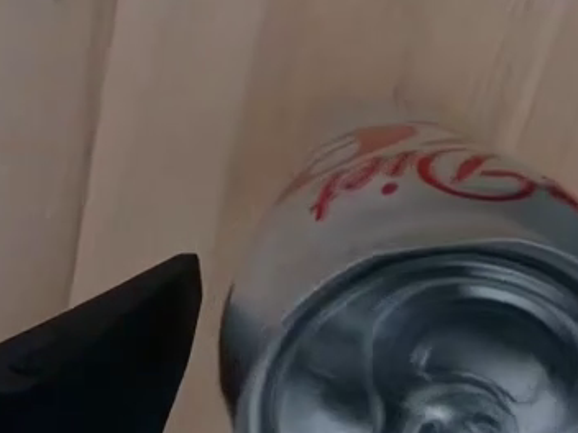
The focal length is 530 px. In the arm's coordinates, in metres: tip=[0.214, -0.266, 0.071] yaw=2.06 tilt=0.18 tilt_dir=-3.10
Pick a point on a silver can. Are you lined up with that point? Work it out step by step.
Silver can: pixel (442, 351)
Spot straight below the gripper: (399, 283)
Gap right in the image ≈ 0.000 m
Gap up in the image ≈ 0.002 m
Image right, in the arm's axes = (cos(yaw), sin(yaw)) = (cos(2.06), sin(2.06)) = (-0.470, 0.883)
Image up, in the arm's axes = (-sin(yaw), cos(yaw)) = (-0.883, -0.470)
Move = gap right * image right + gap up * image up = 0.000 * (-0.470, 0.883) + 0.002 * (-0.883, -0.470) = (-0.002, -0.001) m
New position = tip + move = (0.214, -0.266) + (-0.002, -0.001) = (0.212, -0.267) m
Distance to move = sqrt((-0.002)^2 + (-0.001)^2) = 0.002 m
Lined up (within 0.02 m)? 0.002 < 0.02, so yes
